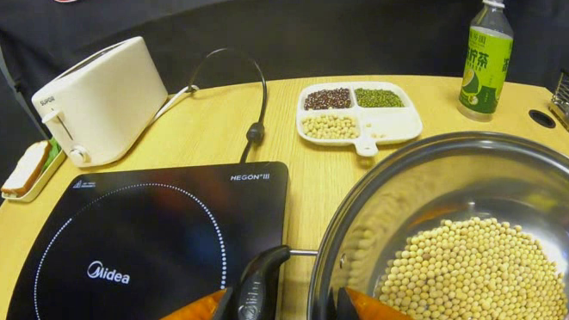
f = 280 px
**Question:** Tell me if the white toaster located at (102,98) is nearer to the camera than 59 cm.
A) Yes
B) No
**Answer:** A)

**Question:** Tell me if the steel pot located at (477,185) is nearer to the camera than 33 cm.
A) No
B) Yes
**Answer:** B)

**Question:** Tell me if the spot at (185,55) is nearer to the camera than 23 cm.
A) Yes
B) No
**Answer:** B)

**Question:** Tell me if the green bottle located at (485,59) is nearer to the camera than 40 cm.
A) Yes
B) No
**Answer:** A)

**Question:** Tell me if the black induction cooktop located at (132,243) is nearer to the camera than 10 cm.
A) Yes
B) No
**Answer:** B)

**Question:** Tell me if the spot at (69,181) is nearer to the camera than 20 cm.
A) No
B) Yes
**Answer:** A)

